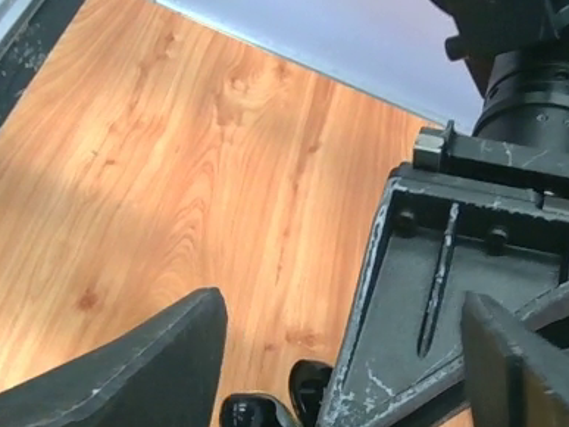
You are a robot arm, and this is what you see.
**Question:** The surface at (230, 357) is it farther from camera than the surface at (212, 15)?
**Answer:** Nope.

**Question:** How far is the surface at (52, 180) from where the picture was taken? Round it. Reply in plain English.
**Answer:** Its depth is about 54 cm.

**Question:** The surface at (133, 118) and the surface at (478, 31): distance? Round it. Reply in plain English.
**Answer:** About 42 cm apart.

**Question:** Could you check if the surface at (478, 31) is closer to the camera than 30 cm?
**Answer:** Yep.

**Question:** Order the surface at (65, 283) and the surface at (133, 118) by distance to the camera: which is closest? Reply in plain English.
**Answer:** Going with the surface at (65, 283).

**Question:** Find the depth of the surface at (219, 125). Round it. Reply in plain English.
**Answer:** About 63 cm.

